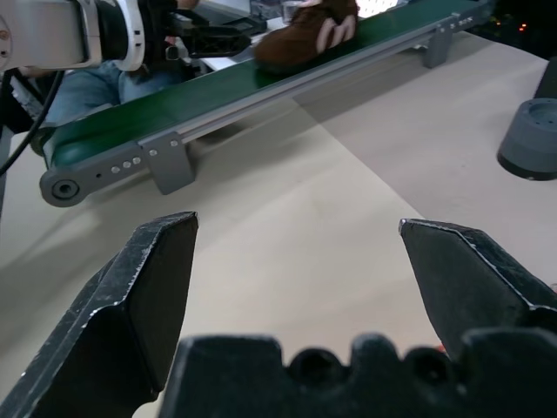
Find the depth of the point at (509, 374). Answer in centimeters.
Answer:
4.7cm
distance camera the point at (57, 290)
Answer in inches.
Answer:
12.0in
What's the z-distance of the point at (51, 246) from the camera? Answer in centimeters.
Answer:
34.3cm
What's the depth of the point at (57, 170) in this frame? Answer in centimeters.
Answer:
30.4cm
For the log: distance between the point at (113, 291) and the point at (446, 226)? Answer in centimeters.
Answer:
7.4cm
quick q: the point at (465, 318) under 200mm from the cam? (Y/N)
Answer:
Y
